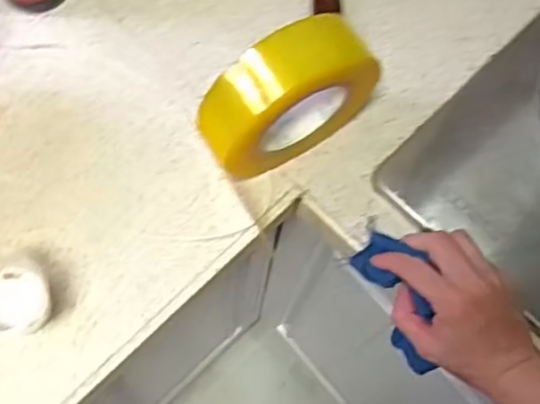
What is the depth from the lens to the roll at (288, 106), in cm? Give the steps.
Opposite edges: (207, 147), (364, 42)
Real size across the line of sight ≈ 14.9 cm
Apparent size = √((364 - 207)² + (147 - 42)²) = 189 px
Focal length ≈ 690 px
Distance = focal length × real size / apparent size = 690 × 14.9 / 189 = 54.4 cm
